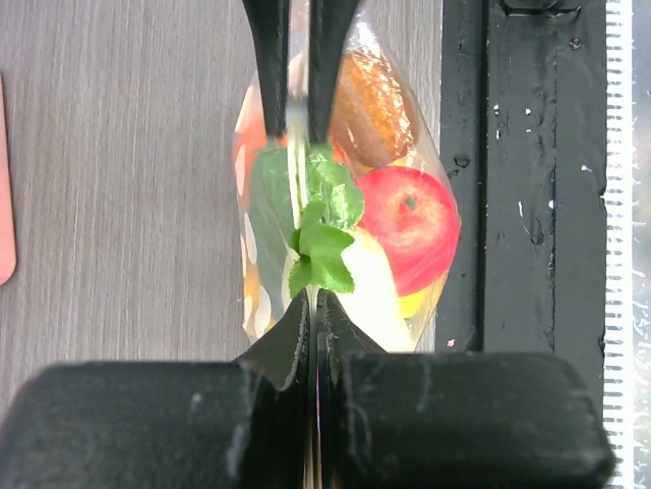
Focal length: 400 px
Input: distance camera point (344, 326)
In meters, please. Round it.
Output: around 0.11 meters
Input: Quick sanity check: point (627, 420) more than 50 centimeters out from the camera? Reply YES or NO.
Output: NO
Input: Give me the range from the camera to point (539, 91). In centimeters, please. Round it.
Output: around 36 centimeters
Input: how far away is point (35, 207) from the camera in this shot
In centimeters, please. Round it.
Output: around 37 centimeters
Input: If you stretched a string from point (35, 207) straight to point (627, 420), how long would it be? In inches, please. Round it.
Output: around 22 inches
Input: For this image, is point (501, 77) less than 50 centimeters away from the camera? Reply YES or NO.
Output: YES
